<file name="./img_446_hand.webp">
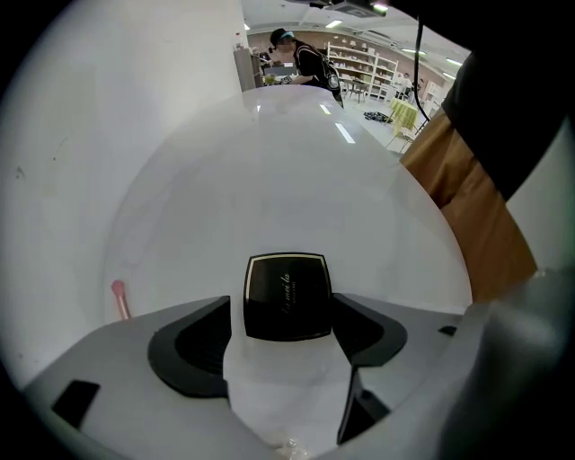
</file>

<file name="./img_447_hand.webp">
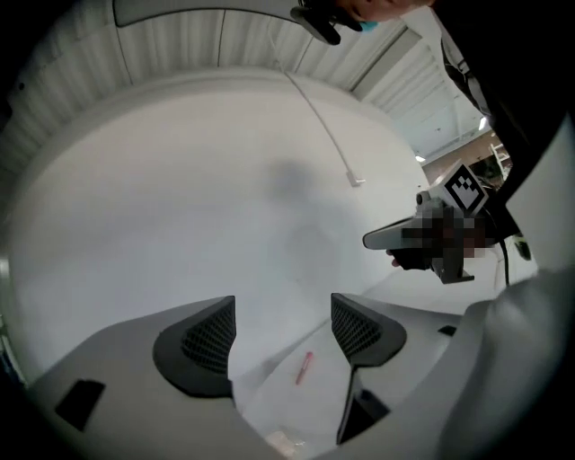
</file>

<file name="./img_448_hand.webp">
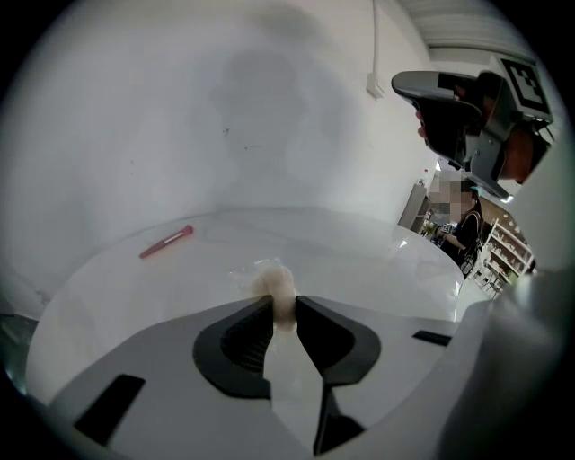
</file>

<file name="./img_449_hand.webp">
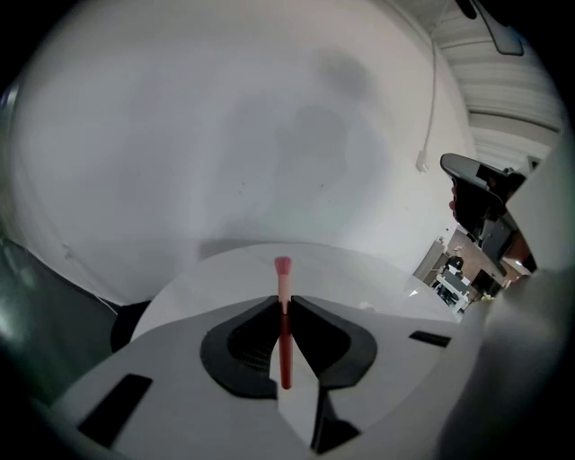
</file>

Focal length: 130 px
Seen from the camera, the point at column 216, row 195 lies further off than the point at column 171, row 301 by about 8.2 in.
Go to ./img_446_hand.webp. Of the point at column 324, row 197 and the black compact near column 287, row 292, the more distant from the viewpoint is the point at column 324, row 197.
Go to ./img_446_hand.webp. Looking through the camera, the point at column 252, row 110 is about 12.0 in away.
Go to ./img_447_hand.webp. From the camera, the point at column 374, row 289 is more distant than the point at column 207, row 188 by 5.7 in.
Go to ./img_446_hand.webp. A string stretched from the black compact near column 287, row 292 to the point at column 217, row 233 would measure 4.1 in.
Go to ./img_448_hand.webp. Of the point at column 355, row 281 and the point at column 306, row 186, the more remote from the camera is the point at column 306, row 186.
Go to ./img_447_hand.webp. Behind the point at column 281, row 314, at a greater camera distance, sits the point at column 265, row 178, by 3.3 in.
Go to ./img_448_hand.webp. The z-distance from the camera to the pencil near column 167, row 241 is 8.2 in.
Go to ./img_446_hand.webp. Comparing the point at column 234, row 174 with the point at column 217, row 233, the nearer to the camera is the point at column 217, row 233.
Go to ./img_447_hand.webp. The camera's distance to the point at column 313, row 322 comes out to 18.4 in.
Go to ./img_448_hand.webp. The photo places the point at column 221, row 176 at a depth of 13.1 in.
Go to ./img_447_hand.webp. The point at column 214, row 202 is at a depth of 17.3 in.
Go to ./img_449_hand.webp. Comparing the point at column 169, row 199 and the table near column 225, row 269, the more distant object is the point at column 169, row 199.
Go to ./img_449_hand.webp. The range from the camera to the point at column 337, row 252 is 21.1 in.
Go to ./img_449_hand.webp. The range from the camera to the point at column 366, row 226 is 22.9 in.
